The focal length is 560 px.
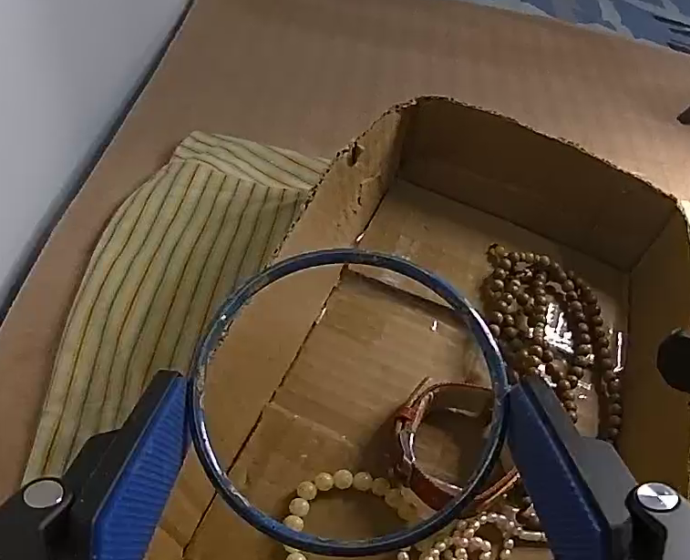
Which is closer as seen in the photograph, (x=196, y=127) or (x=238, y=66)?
(x=196, y=127)

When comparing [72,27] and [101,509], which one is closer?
[101,509]

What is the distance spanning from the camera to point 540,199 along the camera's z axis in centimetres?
30.0

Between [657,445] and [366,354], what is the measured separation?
137 mm

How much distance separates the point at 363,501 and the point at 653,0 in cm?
81.3

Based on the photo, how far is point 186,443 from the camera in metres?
0.112

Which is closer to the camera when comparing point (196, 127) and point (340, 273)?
point (340, 273)

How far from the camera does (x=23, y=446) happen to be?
0.708ft

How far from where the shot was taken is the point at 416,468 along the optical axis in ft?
0.682

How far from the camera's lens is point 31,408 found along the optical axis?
0.227 metres

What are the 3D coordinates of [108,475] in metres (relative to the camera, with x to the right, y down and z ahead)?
(-0.037, 0.032, 0.080)

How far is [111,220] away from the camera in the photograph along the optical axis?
0.292 metres

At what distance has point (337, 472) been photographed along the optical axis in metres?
0.218

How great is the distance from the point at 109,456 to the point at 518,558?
18.1 cm

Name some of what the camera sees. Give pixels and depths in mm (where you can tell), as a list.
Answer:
- thin blue bangle (244, 301)
- brown strap watch (417, 439): 233 mm
- open cardboard box (654, 209): 267 mm
- brown mat (435, 37): 465 mm

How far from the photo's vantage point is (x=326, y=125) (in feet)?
1.213

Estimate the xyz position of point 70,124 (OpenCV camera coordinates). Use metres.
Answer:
(-0.175, -0.096, 0.316)

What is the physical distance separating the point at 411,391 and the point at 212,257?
121mm
